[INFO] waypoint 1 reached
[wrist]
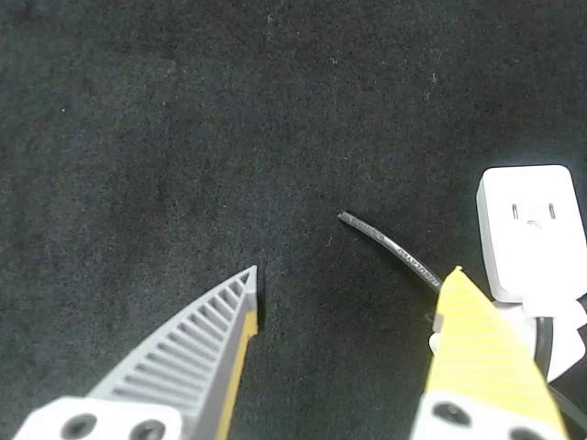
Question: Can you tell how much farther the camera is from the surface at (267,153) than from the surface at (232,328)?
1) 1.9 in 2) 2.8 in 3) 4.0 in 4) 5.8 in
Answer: 2) 2.8 in

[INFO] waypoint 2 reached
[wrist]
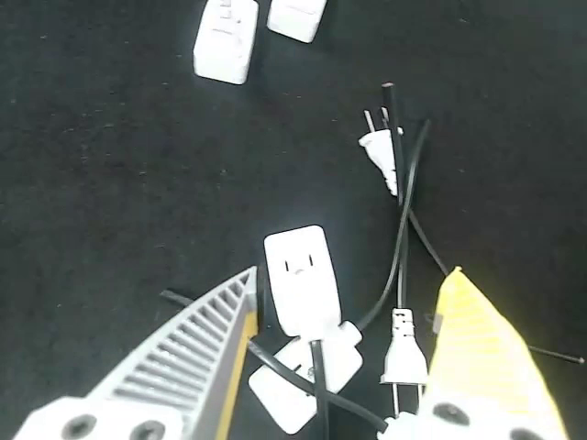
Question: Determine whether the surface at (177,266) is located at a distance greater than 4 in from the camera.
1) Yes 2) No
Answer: 1) Yes

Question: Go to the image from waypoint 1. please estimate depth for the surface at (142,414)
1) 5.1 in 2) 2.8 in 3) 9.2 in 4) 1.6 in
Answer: 2) 2.8 in

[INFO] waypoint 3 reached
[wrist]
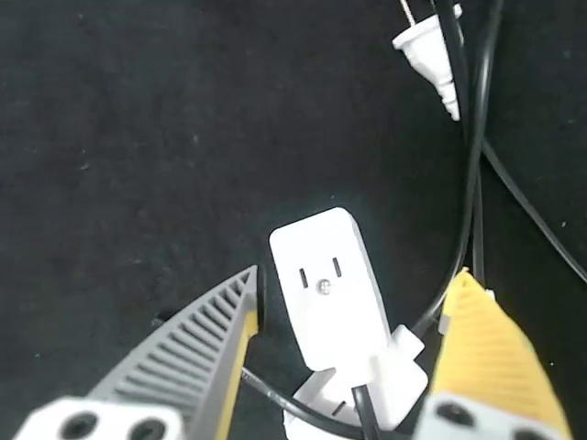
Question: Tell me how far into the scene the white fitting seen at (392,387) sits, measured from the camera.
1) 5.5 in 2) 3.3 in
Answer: 1) 5.5 in

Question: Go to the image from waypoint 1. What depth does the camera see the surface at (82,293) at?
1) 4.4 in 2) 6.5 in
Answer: 2) 6.5 in

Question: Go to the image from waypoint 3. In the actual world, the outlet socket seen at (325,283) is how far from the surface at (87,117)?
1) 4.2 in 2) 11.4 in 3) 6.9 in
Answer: 1) 4.2 in

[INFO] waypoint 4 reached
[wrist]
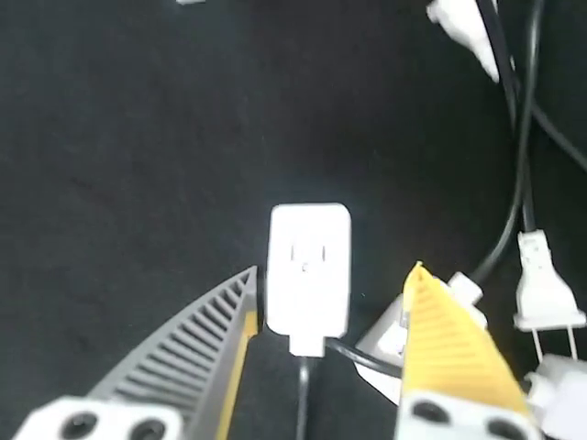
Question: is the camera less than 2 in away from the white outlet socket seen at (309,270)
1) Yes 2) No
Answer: 2) No

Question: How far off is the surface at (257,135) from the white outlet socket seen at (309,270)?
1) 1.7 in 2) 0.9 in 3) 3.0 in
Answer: 3) 3.0 in

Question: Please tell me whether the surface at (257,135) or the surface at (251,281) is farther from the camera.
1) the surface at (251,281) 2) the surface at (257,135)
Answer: 2) the surface at (257,135)

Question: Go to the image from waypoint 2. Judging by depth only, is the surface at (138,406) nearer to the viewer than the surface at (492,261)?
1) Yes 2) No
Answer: 1) Yes

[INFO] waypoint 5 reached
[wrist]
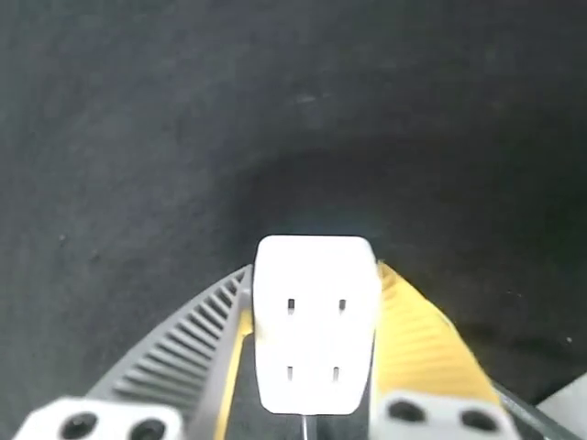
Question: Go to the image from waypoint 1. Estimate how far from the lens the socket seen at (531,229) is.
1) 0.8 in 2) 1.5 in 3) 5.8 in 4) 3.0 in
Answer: 3) 5.8 in

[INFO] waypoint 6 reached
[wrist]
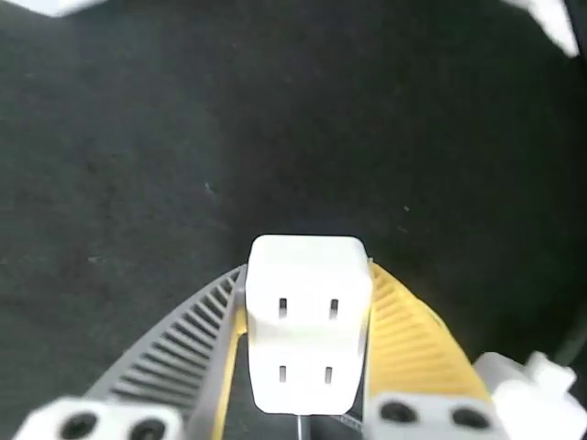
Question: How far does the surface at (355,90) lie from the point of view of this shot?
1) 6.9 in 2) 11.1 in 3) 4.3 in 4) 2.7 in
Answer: 3) 4.3 in

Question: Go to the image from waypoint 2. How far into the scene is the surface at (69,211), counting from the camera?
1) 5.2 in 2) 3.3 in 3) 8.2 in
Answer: 3) 8.2 in

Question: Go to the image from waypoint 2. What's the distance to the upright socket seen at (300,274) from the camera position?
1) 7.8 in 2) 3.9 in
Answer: 1) 7.8 in

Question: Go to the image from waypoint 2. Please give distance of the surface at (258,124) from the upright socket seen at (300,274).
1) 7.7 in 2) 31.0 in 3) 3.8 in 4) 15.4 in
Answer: 3) 3.8 in

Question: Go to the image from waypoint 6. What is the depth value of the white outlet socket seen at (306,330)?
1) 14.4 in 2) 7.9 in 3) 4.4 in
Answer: 3) 4.4 in

